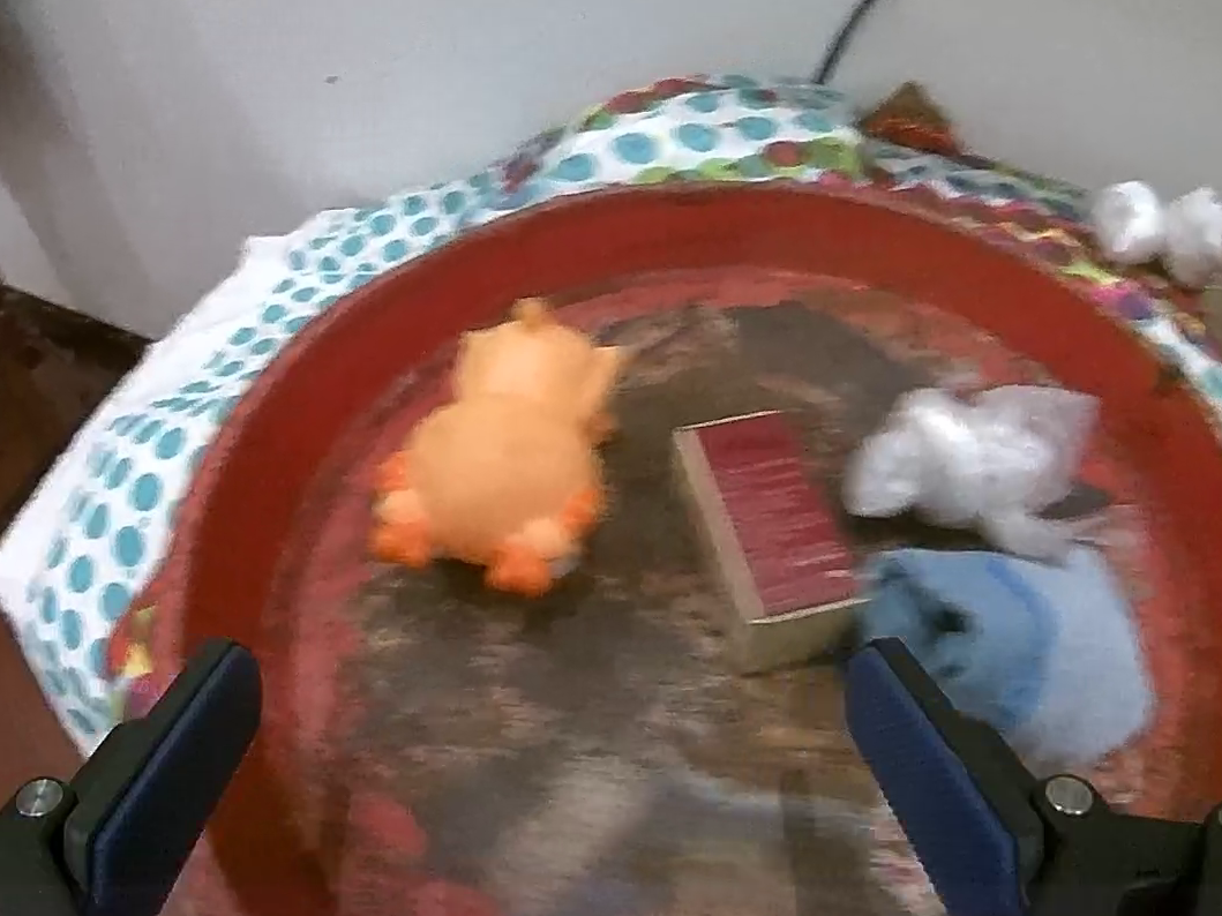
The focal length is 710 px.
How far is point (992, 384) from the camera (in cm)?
23.3
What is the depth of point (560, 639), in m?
0.18
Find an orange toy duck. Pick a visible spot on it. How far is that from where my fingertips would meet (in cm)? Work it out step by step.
Where the fingertips would meet: at (552, 626), depth ≈ 13.1 cm
Orange toy duck: at (505, 466), depth ≈ 17.2 cm
Forward = object depth − fingertip depth = 17.2 − 13.1 = 4.1 cm
Right of the fingertips ≈ -1.1 cm
Down from the fingertips ≈ -2.9 cm
Distance = √(forward² + right² + down²) = √(4.1² + (-1.1)² + (-2.9)²) = 5.1 cm
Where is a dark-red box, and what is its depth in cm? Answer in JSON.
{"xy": [777, 518], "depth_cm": 16.6}
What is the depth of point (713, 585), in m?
0.19
